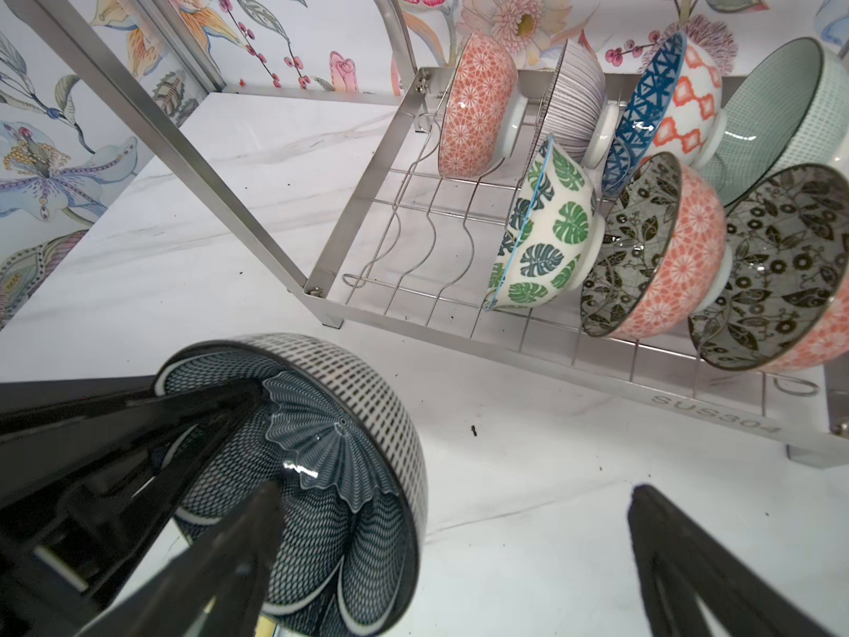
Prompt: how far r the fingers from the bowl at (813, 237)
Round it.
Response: About 11in

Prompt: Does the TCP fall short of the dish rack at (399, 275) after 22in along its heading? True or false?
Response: False

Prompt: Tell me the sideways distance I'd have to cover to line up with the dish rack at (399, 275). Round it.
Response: 2in left

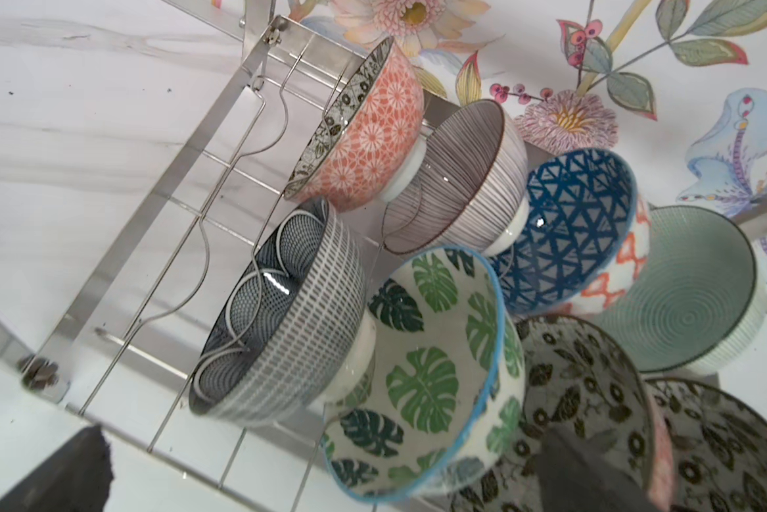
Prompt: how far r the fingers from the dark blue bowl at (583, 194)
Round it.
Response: About 12in

